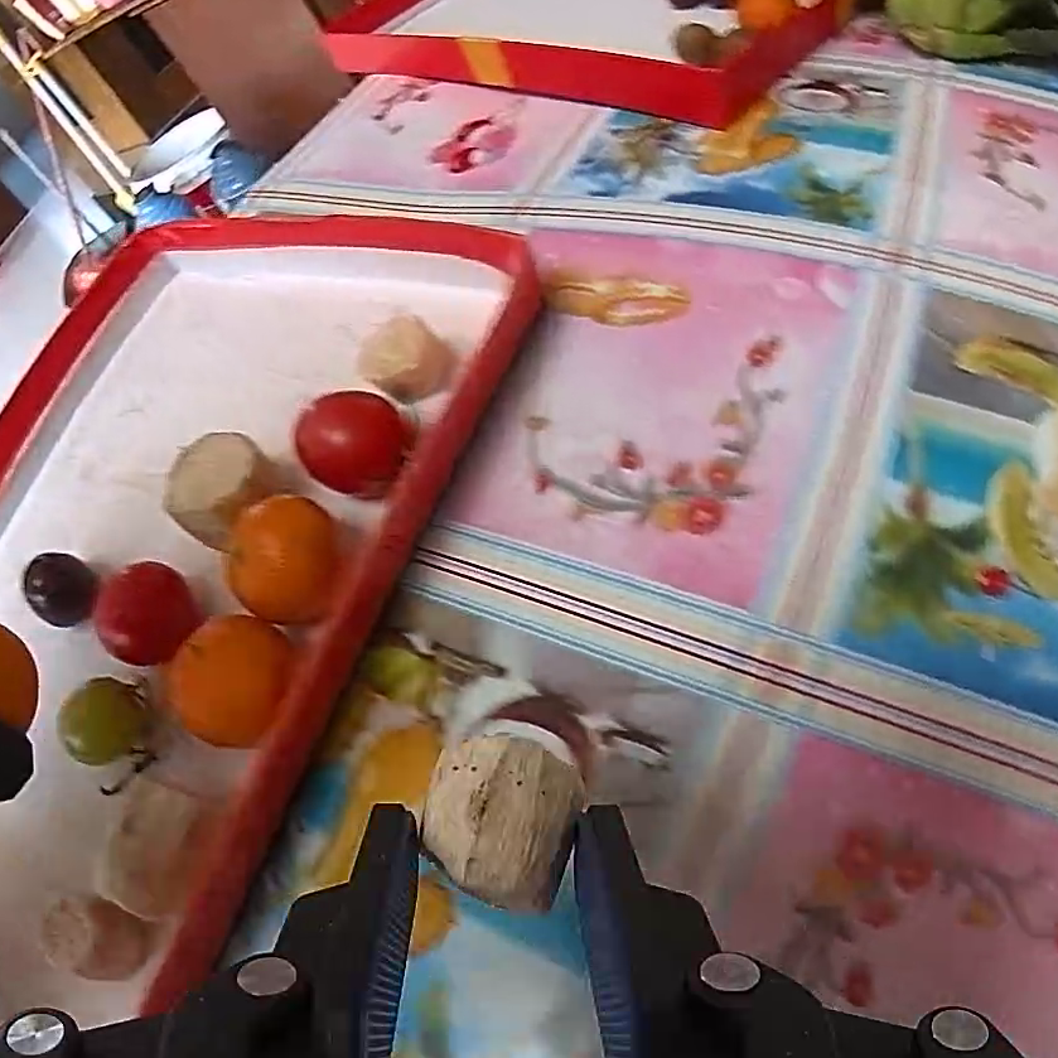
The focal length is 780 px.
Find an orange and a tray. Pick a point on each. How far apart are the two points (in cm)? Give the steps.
Orange: pixel (227, 679), depth: about 18.8 cm
Tray: pixel (515, 13), depth: about 34.4 cm
Gap across the image: about 37.5 cm
Depth gap = 34.4 - 18.8 = 15.6 cm
Distance = sqrt(gap across the image^2 + depth gap^2) = sqrt(37.5^2 + 15.6^2) = 40.6 cm
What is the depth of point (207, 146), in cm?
141.9
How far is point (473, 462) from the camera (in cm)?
22.8
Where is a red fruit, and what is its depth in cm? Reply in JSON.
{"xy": [143, 617], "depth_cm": 20.9}
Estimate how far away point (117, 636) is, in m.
0.210
